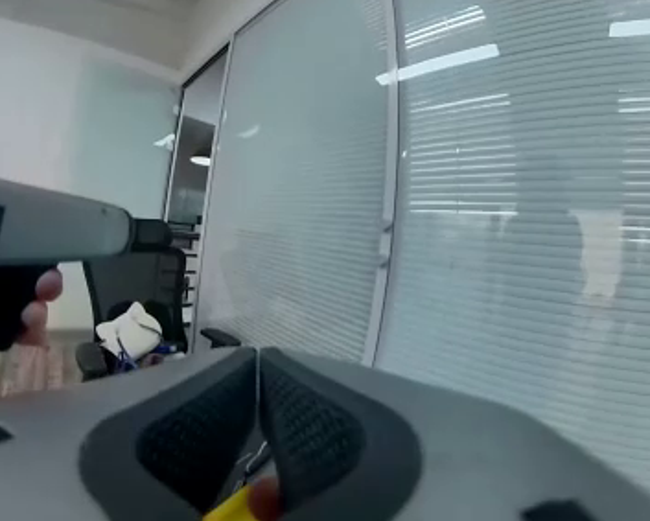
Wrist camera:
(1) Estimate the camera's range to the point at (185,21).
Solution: around 1810 millimeters
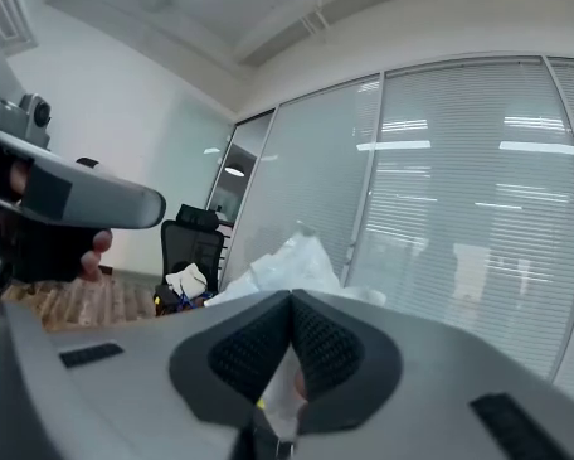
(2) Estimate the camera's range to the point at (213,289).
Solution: around 1466 millimeters
